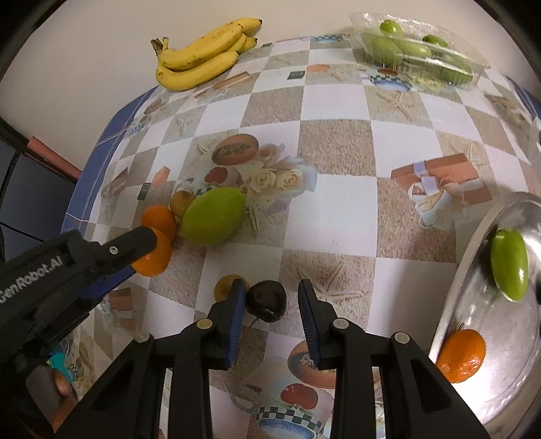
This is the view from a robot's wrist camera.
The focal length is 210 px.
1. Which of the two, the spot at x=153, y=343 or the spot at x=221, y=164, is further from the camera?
the spot at x=221, y=164
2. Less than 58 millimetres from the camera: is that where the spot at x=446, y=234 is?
no
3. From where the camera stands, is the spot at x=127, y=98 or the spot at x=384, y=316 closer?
the spot at x=384, y=316
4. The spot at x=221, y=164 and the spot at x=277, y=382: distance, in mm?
197 millimetres
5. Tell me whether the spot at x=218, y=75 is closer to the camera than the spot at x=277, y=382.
no
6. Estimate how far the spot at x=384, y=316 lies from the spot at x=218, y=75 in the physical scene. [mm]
400 millimetres
